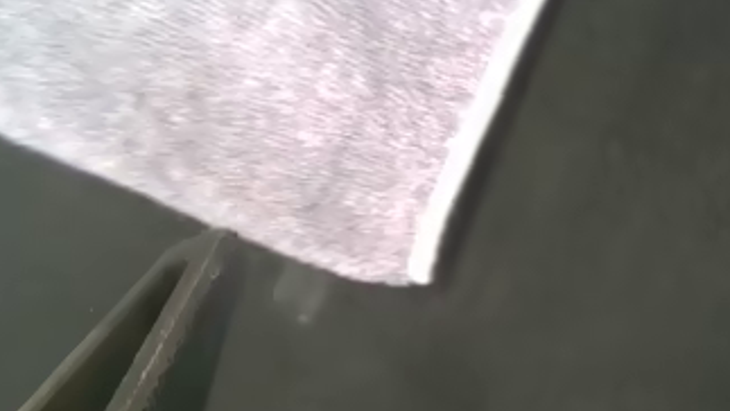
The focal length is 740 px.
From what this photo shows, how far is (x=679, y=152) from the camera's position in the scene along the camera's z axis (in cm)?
20.6

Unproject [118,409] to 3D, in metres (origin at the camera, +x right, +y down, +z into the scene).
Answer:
(-0.029, 0.024, 0.088)

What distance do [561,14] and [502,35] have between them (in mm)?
18

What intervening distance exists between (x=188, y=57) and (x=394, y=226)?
0.071 metres

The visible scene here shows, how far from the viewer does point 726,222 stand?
0.207 meters

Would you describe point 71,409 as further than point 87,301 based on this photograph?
No

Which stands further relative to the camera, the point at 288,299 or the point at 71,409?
the point at 288,299

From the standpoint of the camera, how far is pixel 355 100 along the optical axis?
0.674ft

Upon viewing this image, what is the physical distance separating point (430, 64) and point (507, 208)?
46 mm

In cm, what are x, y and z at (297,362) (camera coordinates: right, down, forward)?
(-2.0, 4.7, 21.9)

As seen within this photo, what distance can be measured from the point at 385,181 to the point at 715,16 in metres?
0.103

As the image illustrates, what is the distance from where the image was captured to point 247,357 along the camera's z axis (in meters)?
0.220

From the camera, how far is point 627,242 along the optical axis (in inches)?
8.24

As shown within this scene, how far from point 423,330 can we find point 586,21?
9.9cm

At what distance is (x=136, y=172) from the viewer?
213mm

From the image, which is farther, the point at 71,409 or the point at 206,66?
the point at 206,66

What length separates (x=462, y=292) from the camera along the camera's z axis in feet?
0.701

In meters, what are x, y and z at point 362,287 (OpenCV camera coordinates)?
(0.000, 0.024, 0.215)

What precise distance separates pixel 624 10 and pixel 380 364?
123mm

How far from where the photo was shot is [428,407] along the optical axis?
218mm

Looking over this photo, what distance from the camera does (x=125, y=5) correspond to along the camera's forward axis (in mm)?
208
